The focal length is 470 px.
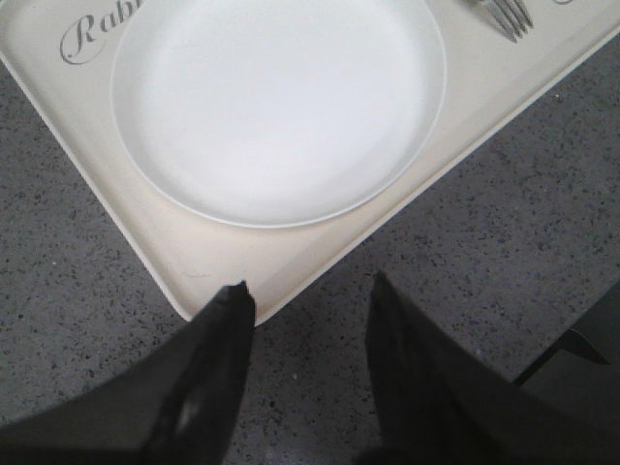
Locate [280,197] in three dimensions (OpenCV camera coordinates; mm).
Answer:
(-17, -8, 258)

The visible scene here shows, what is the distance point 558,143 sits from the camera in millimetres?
258

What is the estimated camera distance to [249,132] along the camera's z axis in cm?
27.2

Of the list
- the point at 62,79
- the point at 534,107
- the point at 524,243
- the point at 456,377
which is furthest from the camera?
the point at 62,79

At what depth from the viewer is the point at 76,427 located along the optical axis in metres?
0.063

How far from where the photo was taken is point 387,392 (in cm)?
10.8

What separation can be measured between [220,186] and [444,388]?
0.671ft

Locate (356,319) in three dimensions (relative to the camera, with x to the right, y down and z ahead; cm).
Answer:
(2.3, 5.4, 23.5)

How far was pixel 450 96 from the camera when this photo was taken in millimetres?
271

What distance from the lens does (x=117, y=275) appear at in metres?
0.253

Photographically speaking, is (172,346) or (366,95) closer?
(172,346)

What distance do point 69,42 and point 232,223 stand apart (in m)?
0.172

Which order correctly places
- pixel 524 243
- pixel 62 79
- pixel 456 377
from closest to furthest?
pixel 456 377 → pixel 524 243 → pixel 62 79

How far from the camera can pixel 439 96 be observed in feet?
0.835

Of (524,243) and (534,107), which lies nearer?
(524,243)

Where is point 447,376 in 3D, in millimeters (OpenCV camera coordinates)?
(22, 27, 78)

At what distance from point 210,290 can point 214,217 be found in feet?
0.123

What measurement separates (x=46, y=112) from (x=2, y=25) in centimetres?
7.8

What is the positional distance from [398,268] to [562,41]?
0.166 meters

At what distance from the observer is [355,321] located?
0.771 feet

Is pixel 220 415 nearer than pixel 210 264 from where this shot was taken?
Yes

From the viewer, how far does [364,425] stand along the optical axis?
0.219 metres

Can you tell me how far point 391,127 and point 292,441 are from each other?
0.168 m
